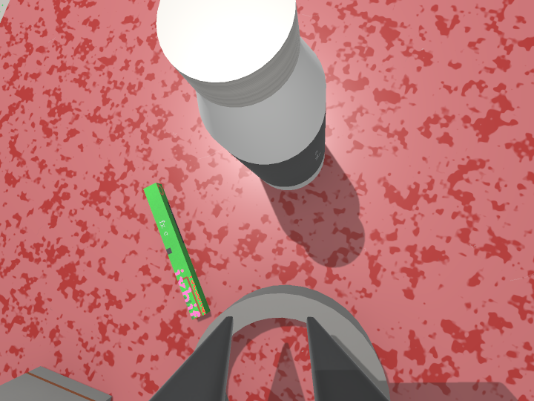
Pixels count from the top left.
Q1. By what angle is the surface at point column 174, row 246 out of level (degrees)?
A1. 0

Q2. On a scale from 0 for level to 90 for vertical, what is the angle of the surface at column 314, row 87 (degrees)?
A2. 71

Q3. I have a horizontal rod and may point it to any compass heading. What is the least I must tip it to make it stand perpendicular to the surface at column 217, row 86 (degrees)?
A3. 0

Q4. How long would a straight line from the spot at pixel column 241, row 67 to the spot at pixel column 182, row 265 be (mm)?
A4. 144

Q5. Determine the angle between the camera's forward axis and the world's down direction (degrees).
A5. 12

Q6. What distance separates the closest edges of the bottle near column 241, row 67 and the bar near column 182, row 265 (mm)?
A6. 59

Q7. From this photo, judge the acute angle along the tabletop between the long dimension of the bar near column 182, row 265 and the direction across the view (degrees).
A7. 66

